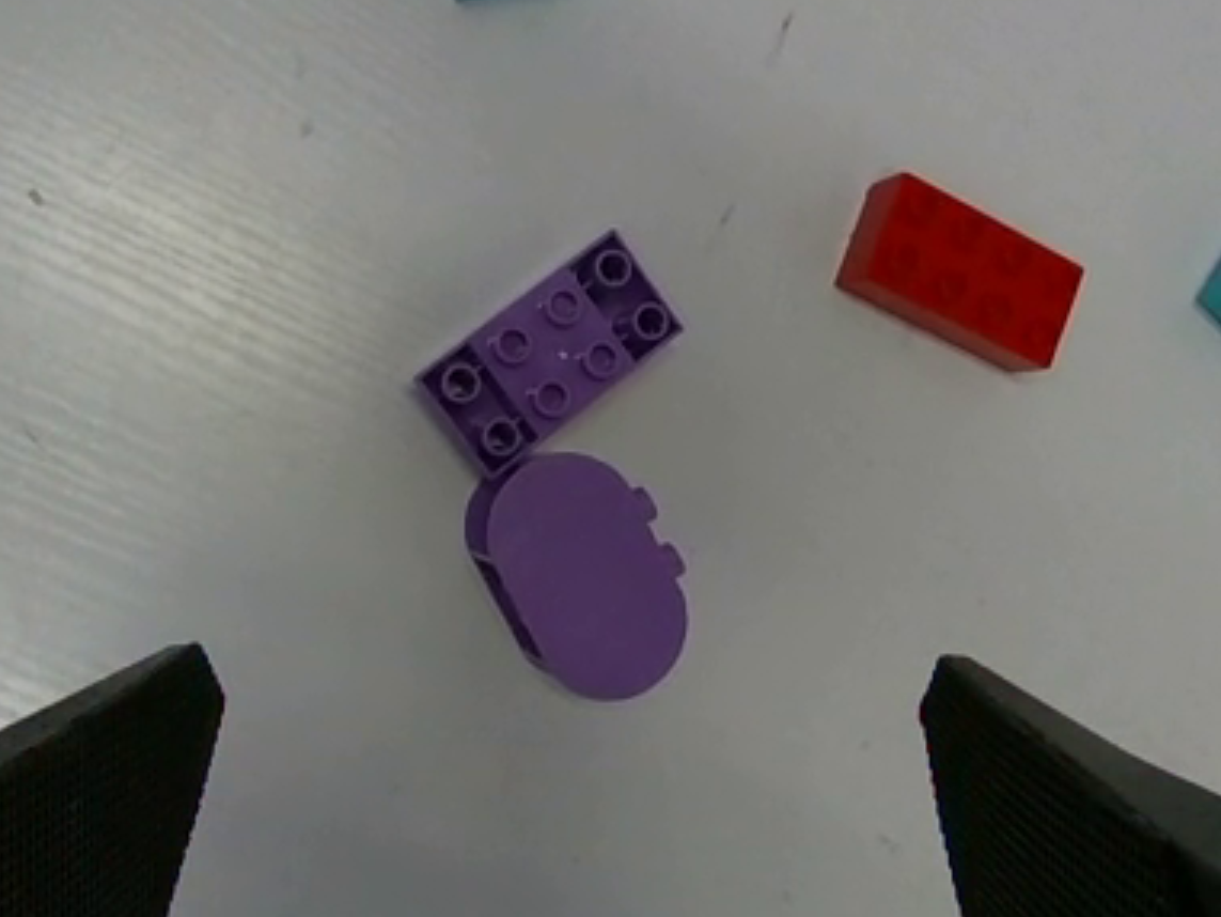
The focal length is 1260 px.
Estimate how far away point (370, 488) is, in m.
0.315
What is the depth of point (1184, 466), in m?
0.386
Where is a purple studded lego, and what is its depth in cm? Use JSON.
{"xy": [549, 351], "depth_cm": 30.7}
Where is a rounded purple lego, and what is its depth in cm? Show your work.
Location: (581, 578)
Endpoints: (522, 459), (649, 689)
Span in pixels = √((649 − 522)² + (689 − 459)²) = 263 px
Actual span ≈ 6.4 cm
Distance from the camera = focal length × actual span / span in pixels = 1260 × 6.4 / 263 = 30.7 cm
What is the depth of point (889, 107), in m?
0.350
